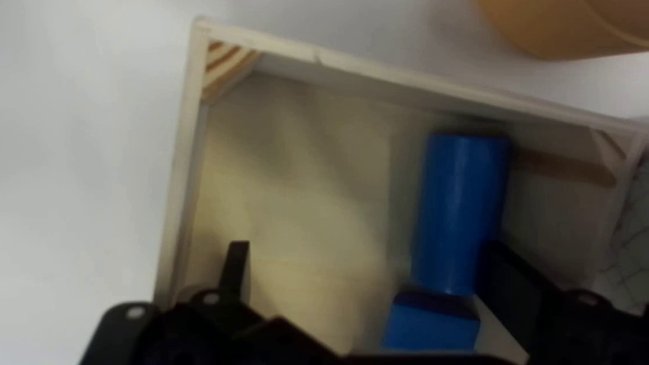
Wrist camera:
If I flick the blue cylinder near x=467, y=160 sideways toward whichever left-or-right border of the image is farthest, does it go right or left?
left

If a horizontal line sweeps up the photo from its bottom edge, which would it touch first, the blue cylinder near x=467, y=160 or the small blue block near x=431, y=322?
the small blue block

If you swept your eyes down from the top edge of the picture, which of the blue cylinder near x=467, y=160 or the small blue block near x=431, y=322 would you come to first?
the blue cylinder

